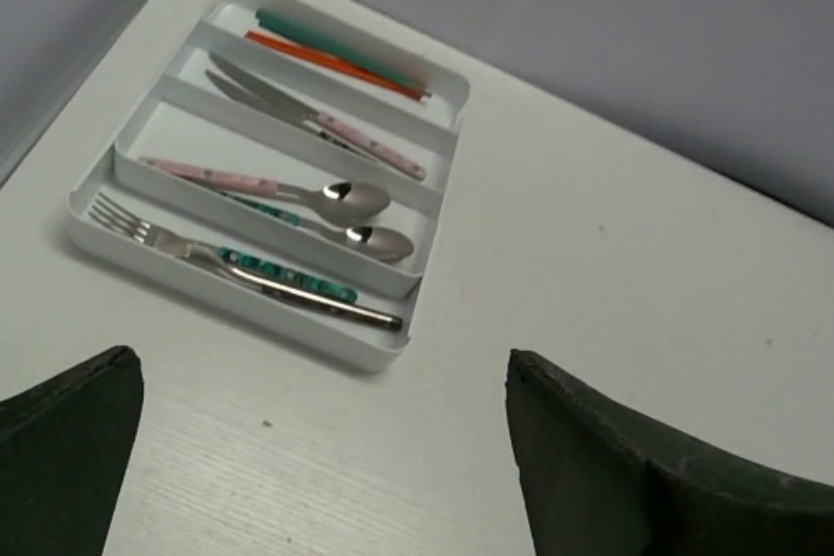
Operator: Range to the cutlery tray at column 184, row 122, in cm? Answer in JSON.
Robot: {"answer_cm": 57.0}
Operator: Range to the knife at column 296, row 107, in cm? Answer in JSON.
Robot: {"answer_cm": 61.5}
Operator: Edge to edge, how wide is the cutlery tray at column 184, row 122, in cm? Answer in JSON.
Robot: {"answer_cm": 27.3}
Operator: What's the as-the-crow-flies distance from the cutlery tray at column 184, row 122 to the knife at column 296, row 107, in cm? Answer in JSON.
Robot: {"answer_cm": 10.7}
